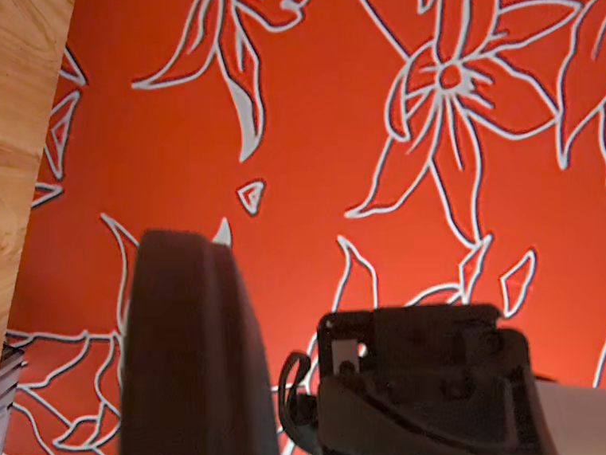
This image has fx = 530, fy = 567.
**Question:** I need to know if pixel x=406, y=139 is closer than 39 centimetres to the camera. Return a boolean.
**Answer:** False

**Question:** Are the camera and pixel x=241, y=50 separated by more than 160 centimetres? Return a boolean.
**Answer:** False

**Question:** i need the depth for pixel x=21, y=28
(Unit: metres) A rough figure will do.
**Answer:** Approx. 0.50 metres.

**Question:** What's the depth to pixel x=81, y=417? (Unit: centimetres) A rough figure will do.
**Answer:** Approx. 70 centimetres.

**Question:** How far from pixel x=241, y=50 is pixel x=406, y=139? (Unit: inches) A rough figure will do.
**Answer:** Approx. 9 inches.

